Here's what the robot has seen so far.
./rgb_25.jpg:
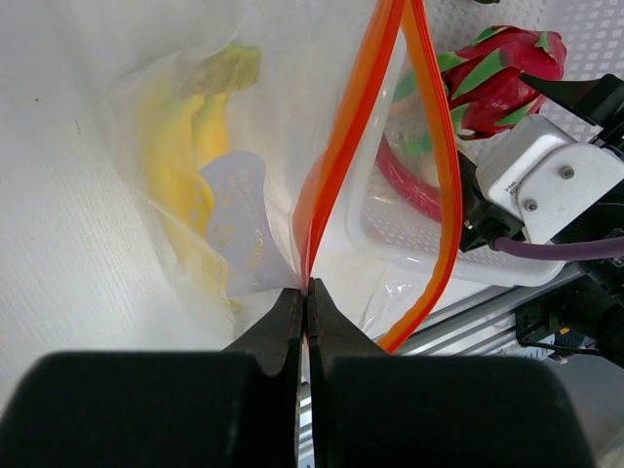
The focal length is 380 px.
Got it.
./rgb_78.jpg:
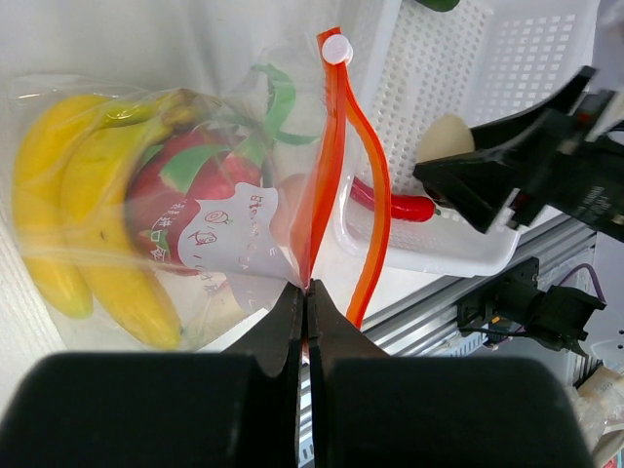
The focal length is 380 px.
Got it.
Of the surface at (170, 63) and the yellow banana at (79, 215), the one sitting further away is the surface at (170, 63).
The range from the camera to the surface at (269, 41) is 34 cm.
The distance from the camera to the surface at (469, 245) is 45 cm.
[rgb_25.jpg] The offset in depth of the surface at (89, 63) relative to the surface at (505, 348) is -26 cm.
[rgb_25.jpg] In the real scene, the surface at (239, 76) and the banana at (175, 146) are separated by 8 cm, point to point.
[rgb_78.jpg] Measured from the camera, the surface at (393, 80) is 41 cm away.
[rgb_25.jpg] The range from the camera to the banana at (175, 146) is 32 cm.
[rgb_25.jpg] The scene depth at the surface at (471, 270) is 36 cm.
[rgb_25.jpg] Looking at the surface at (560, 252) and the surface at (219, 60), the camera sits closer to the surface at (560, 252).
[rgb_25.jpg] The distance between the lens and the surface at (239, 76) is 33 cm.
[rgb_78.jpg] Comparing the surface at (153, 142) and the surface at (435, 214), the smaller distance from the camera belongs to the surface at (153, 142).
